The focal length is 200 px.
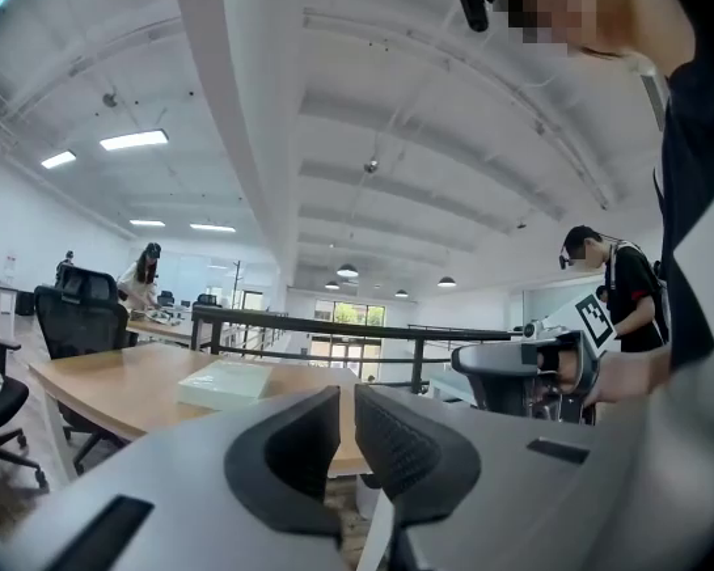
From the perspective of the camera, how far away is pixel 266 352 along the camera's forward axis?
1.174 m

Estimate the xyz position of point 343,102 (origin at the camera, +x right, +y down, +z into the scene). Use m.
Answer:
(-0.154, -2.517, 2.162)

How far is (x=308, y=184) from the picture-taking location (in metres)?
4.100

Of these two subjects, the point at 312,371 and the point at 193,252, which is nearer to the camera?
the point at 312,371

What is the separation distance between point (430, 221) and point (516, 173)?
260.0 cm

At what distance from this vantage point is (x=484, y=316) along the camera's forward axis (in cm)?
588.8

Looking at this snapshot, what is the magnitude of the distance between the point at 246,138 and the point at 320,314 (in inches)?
253.17

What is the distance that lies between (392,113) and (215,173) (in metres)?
3.911

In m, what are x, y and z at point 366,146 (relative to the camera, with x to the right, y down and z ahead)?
(0.175, -2.403, 3.015)

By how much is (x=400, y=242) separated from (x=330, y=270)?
2727mm

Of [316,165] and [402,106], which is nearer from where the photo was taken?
[402,106]

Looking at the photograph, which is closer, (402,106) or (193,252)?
(402,106)

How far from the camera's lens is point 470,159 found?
2.755m

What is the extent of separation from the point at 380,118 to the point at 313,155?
1.493 m

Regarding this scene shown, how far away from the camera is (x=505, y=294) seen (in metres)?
5.479

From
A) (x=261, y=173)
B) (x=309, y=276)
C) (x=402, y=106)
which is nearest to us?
(x=261, y=173)

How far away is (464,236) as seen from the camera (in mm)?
5817

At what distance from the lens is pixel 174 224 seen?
476.2 centimetres

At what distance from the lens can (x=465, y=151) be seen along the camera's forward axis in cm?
271.2

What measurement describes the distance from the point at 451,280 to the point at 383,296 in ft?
8.785

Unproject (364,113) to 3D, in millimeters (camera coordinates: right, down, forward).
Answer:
(132, -2424, 2285)

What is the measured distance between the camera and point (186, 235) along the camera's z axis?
16.215 feet

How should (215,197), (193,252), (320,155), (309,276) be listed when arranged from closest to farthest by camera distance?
1. (320,155)
2. (215,197)
3. (193,252)
4. (309,276)
